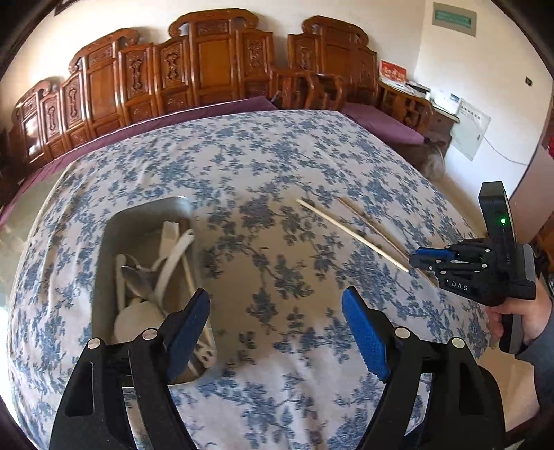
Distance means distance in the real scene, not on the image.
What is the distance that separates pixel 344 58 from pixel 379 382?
165.1cm

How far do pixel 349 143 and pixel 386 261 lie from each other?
1.171 ft

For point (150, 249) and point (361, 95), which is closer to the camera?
point (150, 249)

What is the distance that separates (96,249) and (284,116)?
0.607 meters

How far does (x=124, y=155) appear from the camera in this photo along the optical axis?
16.68 inches

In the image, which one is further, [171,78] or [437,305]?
[171,78]

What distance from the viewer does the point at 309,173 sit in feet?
1.242

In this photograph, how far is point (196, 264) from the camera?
9.31 inches

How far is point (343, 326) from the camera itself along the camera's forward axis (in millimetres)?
205

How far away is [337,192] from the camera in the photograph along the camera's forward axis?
0.348 m

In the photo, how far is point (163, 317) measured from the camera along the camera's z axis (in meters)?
0.183

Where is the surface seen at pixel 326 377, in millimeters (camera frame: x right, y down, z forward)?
(48, 138, 169)

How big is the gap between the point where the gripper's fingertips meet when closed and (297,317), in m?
0.098

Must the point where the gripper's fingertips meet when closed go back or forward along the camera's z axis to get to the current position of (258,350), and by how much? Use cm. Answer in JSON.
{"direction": "forward", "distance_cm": 5.6}

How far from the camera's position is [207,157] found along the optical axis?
0.406 meters

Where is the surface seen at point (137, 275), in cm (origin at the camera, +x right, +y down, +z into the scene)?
(-14.7, 4.2, 18.7)

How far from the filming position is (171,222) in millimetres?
250

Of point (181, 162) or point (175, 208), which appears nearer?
point (175, 208)

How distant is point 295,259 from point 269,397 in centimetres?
16.1

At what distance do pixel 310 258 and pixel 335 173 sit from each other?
0.673 ft

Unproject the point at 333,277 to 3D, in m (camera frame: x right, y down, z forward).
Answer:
(0.068, 0.049, 0.244)

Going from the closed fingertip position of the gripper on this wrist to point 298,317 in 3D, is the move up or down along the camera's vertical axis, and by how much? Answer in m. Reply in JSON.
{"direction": "down", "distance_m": 0.051}

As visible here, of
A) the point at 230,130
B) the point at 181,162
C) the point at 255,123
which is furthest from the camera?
the point at 255,123

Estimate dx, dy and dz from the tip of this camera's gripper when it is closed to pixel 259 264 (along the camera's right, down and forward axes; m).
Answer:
(-0.020, 0.000, 0.120)

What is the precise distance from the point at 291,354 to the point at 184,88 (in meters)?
1.324

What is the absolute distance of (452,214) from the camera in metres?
0.345

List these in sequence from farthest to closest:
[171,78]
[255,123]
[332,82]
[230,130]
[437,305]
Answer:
[171,78]
[332,82]
[255,123]
[230,130]
[437,305]
